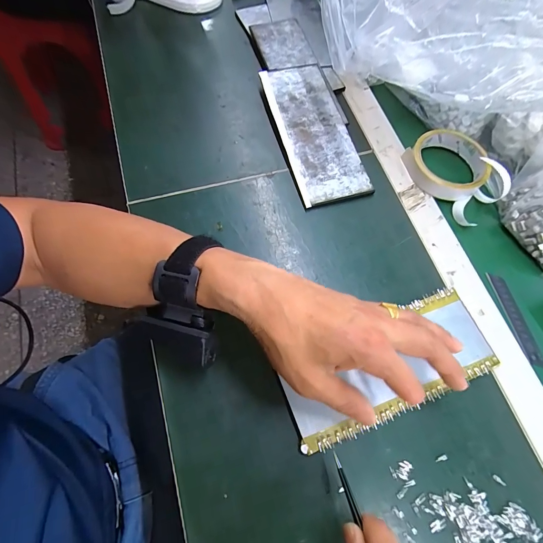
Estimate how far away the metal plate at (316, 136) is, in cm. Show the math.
Opposite edges: (288, 68), (338, 200)
True span ≈ 17.4 cm
Apparent span = √((338 - 288)² + (200 - 68)²) = 141 px
Focal length ≈ 320 px
Distance = focal length × true span / apparent span = 320 × 17.4 / 141 = 39.5 cm
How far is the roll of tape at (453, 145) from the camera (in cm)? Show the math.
Opposite edges: (420, 135), (473, 192)
True span ≈ 9.3 cm
Apparent span = √((473 - 420)² + (192 - 135)²) = 78 px
Distance = focal length × true span / apparent span = 320 × 9.3 / 78 = 38.2 cm
